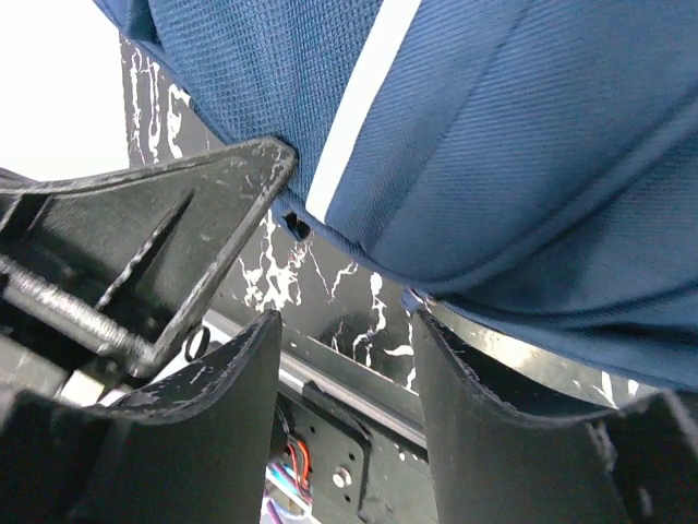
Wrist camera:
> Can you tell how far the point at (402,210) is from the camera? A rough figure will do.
~0.13 meters
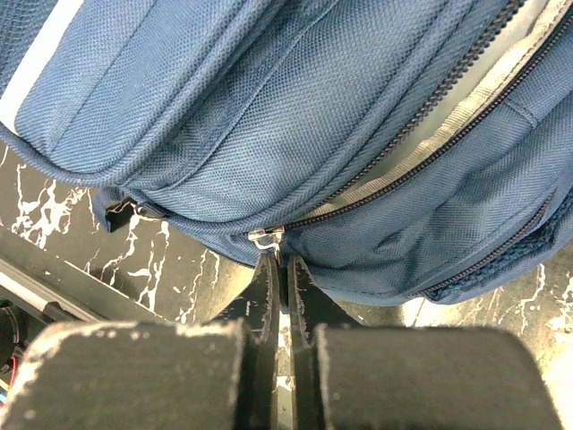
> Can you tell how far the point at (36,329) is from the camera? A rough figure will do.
~0.32 meters
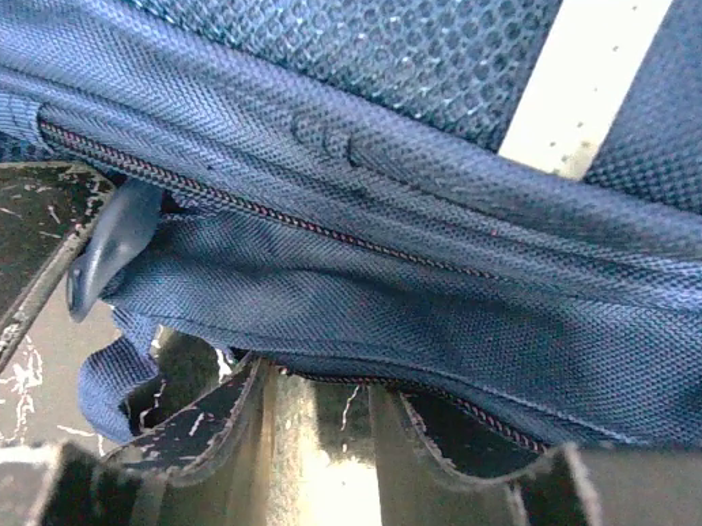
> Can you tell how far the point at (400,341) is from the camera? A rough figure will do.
~0.11 meters
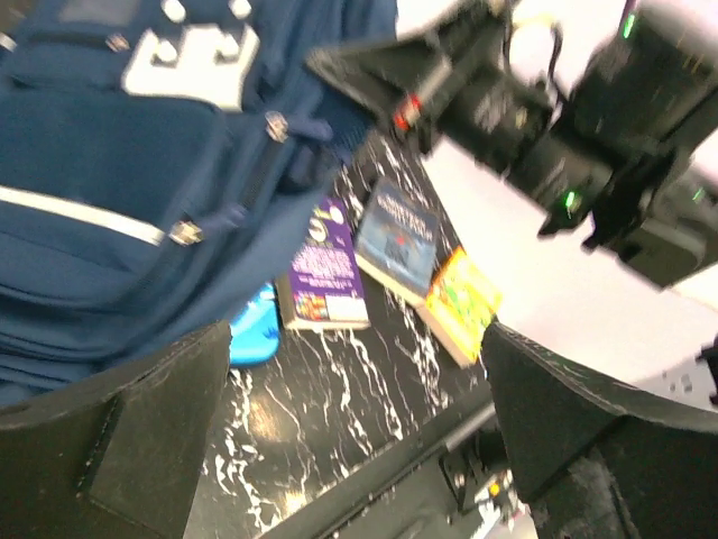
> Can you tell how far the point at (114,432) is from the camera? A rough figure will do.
~0.08 meters
